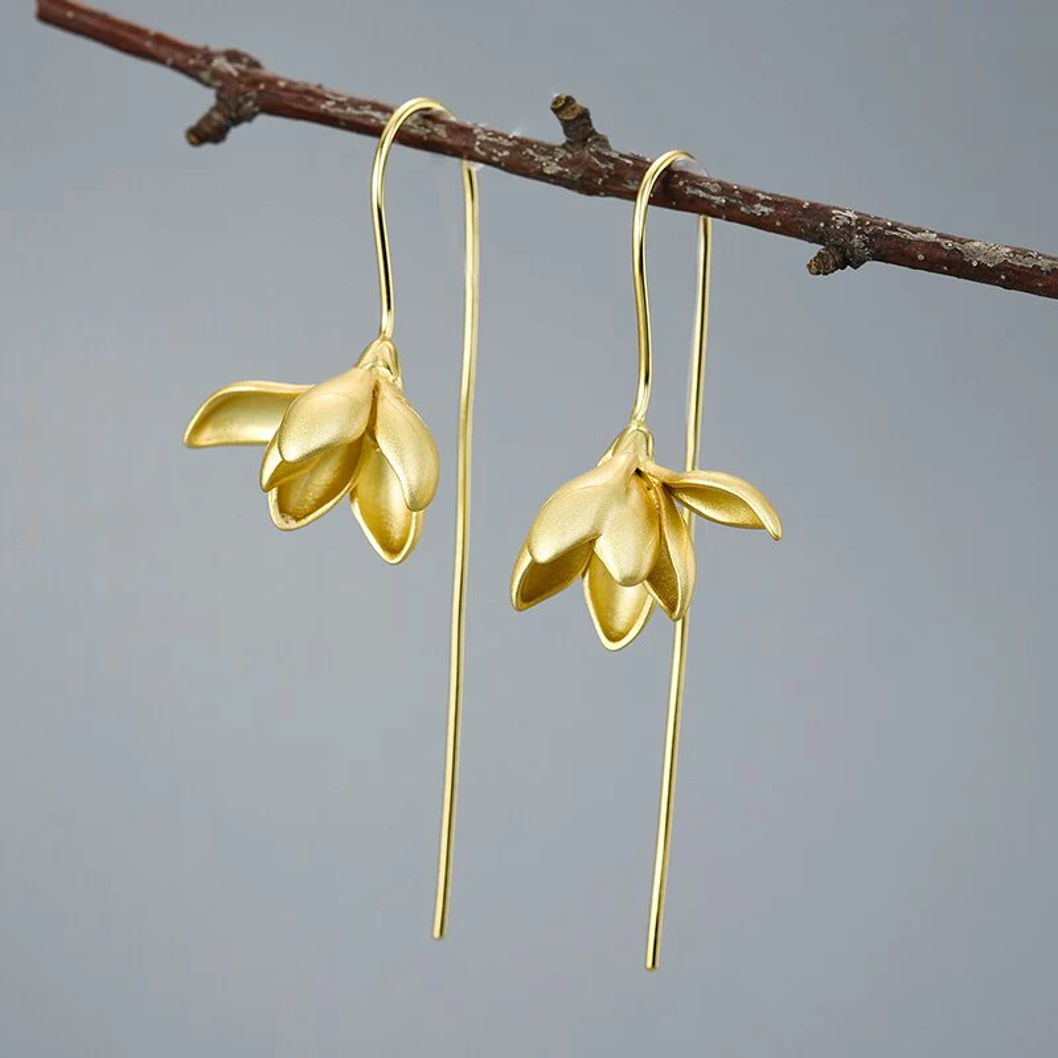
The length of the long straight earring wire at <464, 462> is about 5.5 centimeters.
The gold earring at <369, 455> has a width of 1.8 centimeters.
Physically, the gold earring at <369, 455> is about 5.2 centimeters in length.
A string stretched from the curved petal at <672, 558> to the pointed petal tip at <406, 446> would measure 1.7 centimeters.
